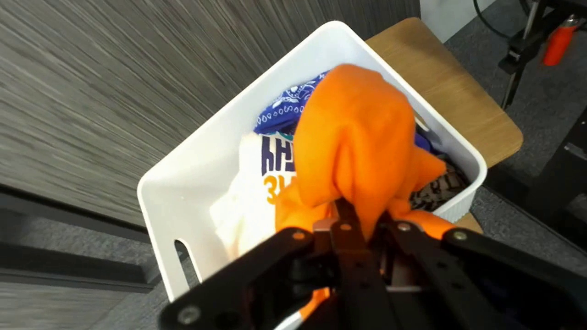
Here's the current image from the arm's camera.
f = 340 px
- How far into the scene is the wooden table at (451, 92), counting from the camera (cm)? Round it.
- 52 cm
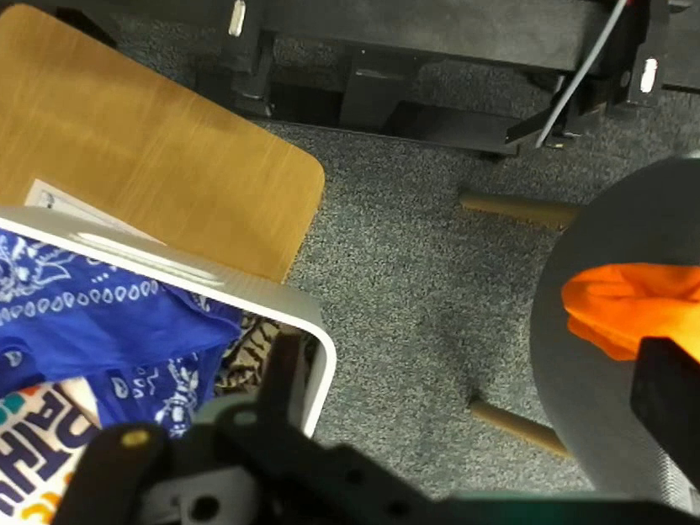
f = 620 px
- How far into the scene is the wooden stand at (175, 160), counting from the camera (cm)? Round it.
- 54 cm
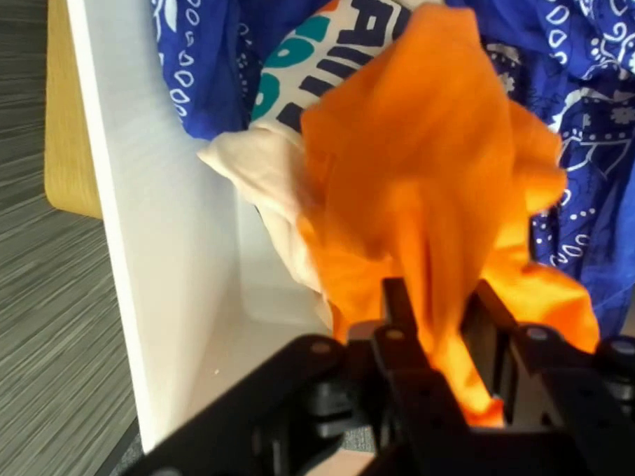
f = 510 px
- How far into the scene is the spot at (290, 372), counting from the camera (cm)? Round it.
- 11 cm
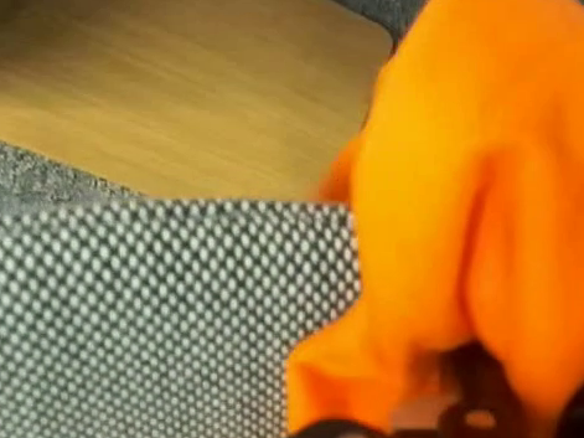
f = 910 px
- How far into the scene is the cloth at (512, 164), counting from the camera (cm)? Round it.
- 14 cm
